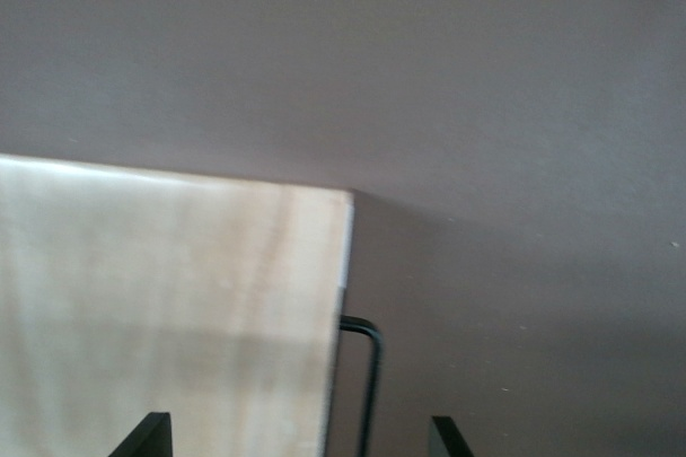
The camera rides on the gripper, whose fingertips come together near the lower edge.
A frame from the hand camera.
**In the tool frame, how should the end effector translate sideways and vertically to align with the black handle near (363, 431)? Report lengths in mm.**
49 millimeters right; 137 millimeters down.

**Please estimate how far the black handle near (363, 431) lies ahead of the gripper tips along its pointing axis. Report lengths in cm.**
30.6 centimeters.

